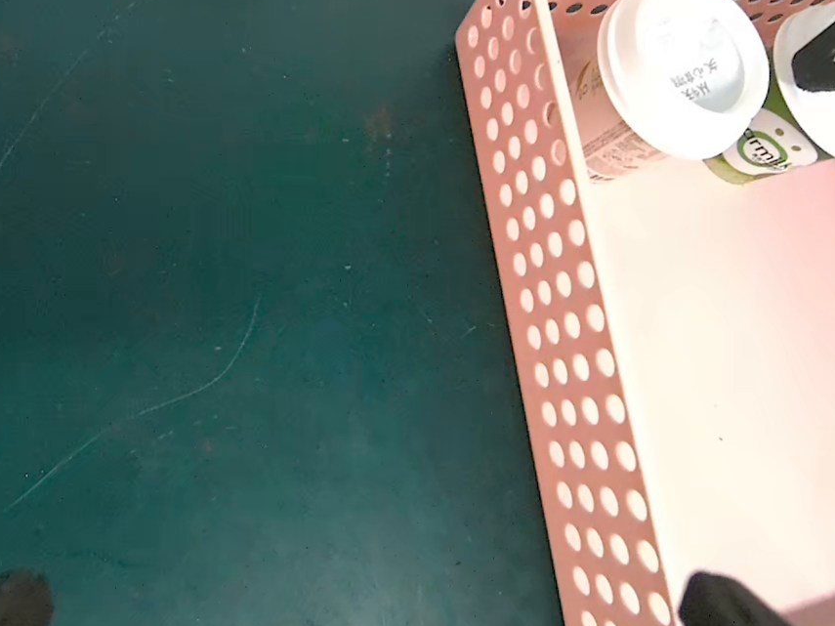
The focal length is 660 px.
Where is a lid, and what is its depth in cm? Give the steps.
Pixel: (681, 47)
Endpoints: (619, 1), (745, 127)
Span in pixels = √((745 − 619)² + (127 − 1)²) = 178 px
Real span ≈ 6.9 cm
Distance from the camera = focal length × real span ÷ span in pixels = 660 × 6.9 ÷ 178 = 25.6 cm
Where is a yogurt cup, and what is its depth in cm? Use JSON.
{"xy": [811, 124], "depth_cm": 28.4}
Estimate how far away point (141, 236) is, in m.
0.259
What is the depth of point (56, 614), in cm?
21.9
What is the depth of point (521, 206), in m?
0.274
